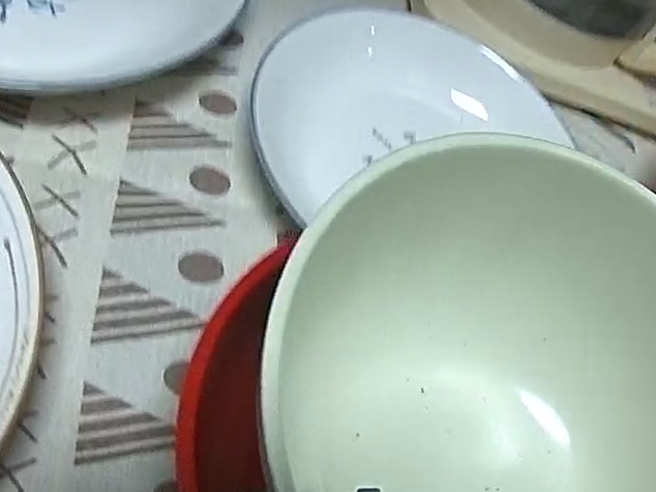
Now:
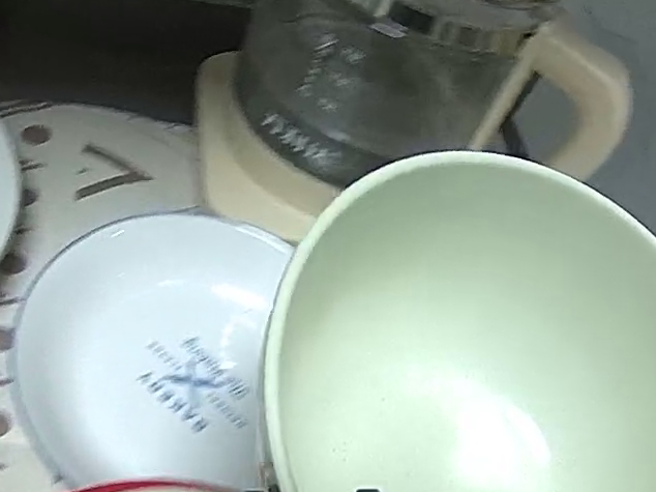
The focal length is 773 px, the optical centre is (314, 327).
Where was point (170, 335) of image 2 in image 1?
[390, 124]
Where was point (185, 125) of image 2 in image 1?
out of view
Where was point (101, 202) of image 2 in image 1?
out of view
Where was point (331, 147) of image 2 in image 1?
out of view
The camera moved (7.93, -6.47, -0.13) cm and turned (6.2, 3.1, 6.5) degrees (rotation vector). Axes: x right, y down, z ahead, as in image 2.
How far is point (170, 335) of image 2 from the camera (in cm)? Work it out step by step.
In image 1: (390, 124)
Lens distortion: small
Corrected for the turn = (390, 124) rotated by (-6.2, -3.1, -6.5) degrees = (329, 207)
Shift in x = 329 - 170 = 159 px
Pixels from centre = 329 - 314 = 15 px
Depth = (focal length * move right - pixels from centre * move ahead) / shift = (773 * 7.93 - 15 * (-0.13)) / 159 = (6129.89 - (-1.95)) / 159 = 6131.84 / 159 = 38.6 cm
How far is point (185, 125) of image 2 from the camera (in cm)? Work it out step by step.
In image 1: out of view, so can't triangulate
Estimated depth ≈ 46.5 cm
